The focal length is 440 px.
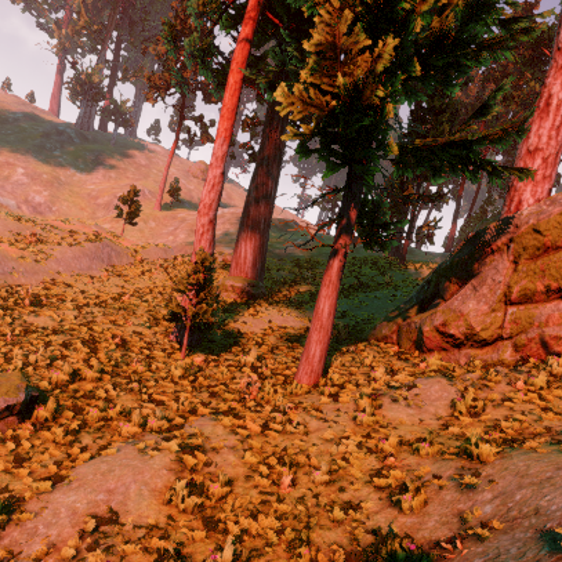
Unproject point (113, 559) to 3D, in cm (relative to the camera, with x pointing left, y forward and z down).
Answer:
(218, 559, 367)

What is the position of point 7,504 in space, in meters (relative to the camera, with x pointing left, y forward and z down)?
(4.31, 7.04, 3.59)

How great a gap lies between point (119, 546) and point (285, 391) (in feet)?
20.2

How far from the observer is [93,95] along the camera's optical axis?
240 ft

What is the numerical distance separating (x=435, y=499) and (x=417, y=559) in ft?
4.16

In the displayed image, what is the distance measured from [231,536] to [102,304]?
14.5m

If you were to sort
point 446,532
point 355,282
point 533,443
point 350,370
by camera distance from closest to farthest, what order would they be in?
1. point 446,532
2. point 533,443
3. point 350,370
4. point 355,282

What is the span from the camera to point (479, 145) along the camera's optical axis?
11606 millimetres

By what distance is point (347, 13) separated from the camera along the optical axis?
959 centimetres

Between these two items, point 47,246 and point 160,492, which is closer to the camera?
point 160,492

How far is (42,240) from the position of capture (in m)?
25.8

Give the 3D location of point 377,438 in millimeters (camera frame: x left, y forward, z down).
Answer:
(-1878, 8061, 3053)

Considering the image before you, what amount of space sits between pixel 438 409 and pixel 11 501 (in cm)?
809

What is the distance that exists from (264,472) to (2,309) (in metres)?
13.4

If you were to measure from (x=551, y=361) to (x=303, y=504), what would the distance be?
8099 mm

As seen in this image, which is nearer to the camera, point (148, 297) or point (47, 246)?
point (148, 297)

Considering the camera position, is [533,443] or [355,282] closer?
[533,443]

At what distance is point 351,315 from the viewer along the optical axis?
2241 centimetres

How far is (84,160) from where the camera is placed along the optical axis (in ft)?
214

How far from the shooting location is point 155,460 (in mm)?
7409

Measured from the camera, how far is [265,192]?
25.3m

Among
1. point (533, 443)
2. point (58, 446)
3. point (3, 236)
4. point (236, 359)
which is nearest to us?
point (533, 443)

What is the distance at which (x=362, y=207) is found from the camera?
14740 mm
